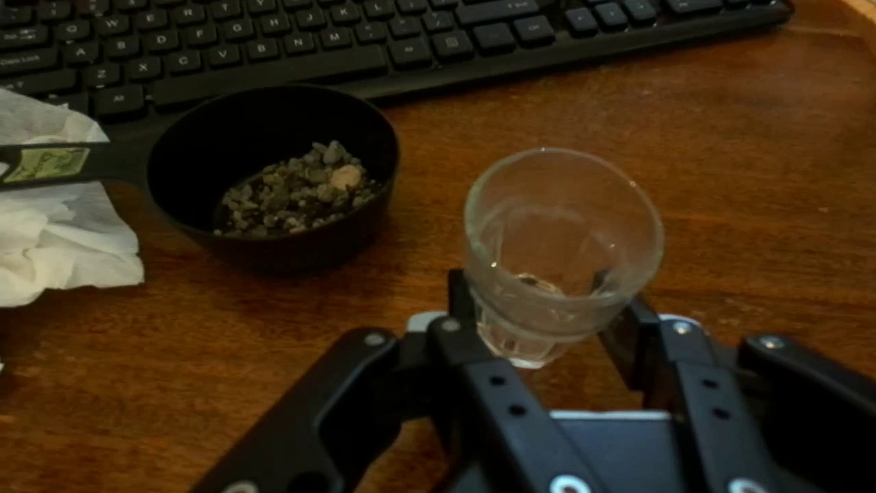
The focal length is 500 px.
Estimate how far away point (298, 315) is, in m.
0.19
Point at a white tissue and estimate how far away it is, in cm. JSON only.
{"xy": [68, 242], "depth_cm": 18.7}
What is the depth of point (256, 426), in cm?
9.1
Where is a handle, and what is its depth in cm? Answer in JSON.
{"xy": [46, 165], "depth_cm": 18.3}
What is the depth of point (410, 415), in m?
0.12
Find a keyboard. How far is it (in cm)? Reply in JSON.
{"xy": [123, 59], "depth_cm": 25.0}
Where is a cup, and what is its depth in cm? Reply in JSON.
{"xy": [564, 228], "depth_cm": 16.8}
